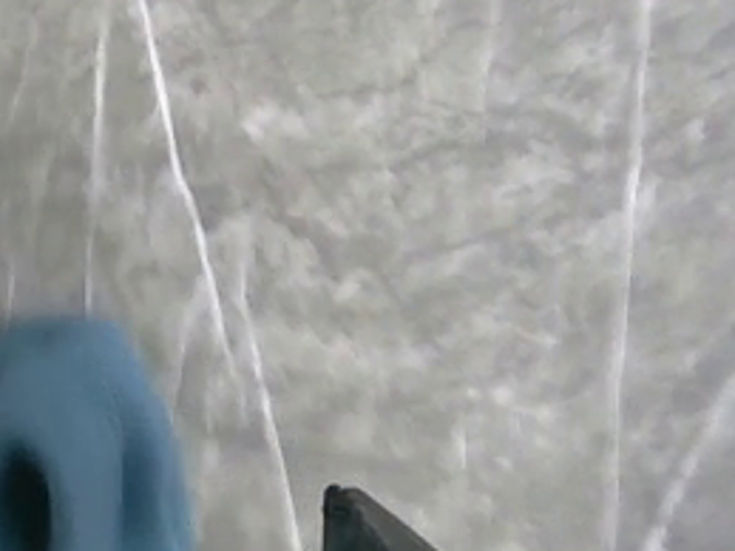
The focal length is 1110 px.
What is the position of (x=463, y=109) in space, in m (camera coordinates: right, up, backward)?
(0.025, 0.045, -0.322)

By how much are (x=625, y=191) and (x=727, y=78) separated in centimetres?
7.8

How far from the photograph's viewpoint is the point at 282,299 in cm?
27.1

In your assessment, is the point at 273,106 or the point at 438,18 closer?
the point at 273,106

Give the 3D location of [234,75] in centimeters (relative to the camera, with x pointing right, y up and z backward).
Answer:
(-3.2, 4.7, -26.3)

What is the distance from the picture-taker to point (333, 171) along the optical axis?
0.934ft

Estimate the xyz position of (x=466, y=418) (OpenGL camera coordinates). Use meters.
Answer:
(0.027, -0.040, -0.318)

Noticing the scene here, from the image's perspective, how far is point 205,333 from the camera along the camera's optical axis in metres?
0.254

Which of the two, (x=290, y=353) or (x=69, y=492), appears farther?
(x=290, y=353)

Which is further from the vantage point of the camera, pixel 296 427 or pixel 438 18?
pixel 438 18

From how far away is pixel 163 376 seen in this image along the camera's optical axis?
0.244 meters

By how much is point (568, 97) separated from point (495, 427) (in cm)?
10.4

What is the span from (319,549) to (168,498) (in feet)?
0.217

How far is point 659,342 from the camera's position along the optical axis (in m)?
0.389

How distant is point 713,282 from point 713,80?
0.070 m

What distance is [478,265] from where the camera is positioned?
12.74 inches

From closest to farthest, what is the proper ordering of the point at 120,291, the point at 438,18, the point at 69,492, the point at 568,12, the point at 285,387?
1. the point at 69,492
2. the point at 120,291
3. the point at 285,387
4. the point at 438,18
5. the point at 568,12

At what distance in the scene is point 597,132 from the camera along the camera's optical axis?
14.47 inches

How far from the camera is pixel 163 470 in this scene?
0.220 metres

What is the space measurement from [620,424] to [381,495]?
0.361ft

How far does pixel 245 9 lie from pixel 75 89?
53 mm

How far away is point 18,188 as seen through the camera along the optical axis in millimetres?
221

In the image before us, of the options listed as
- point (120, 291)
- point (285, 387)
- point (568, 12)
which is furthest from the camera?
point (568, 12)
